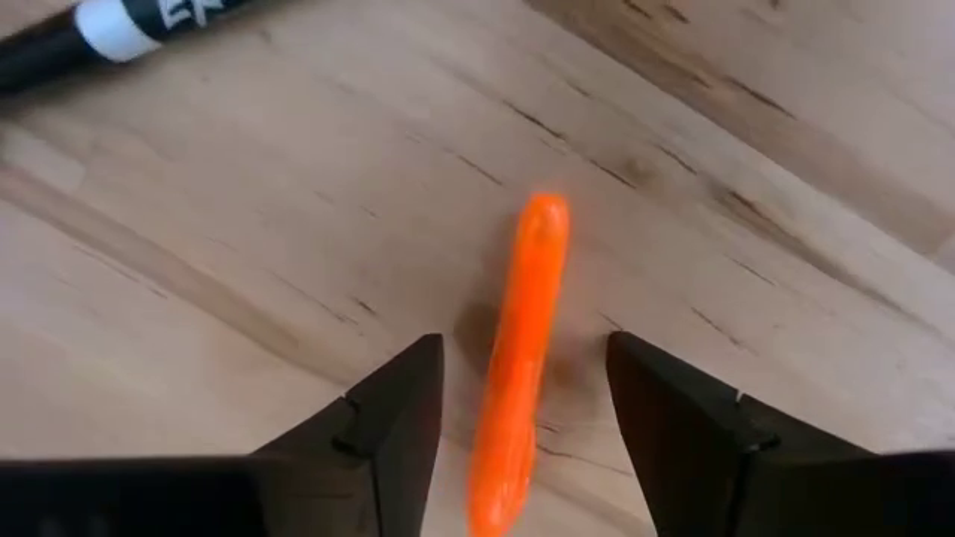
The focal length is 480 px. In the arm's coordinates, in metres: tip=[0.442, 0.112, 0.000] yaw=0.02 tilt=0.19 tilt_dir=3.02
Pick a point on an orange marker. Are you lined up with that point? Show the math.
Orange marker: at (520, 358)
Where the gripper would land: (531, 350)
Offset right in the image ≈ -0.002 m
Offset up in the image ≈ 0.001 m
Image right, in the arm's axes = (cos(yaw), sin(yaw)) = (cos(0.02), sin(0.02)) = (1.000, 0.020)
Image up, in the arm's axes = (-sin(yaw), cos(yaw)) = (-0.020, 1.000)
Move = offset right * image right + offset up * image up = -0.002 * (1.000, 0.020) + 0.001 * (-0.020, 1.000) = (-0.002, 0.001) m
Goal = tip + move = (0.442, 0.112) + (-0.002, 0.001) = (0.440, 0.113) m
Distance to move = sqrt((-0.002)^2 + 0.001^2) = 0.002 m
Lined up (within 0.02 m)? 0.002 < 0.02, so yes
